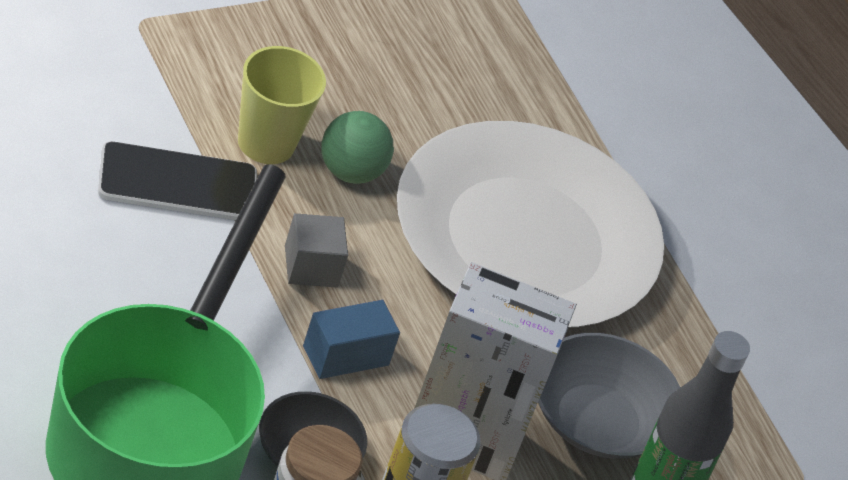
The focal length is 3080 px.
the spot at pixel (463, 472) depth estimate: 2.50m
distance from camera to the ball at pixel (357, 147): 2.79m
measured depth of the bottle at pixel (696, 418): 2.53m
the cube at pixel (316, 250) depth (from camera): 2.71m
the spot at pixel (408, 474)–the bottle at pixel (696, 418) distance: 0.24m
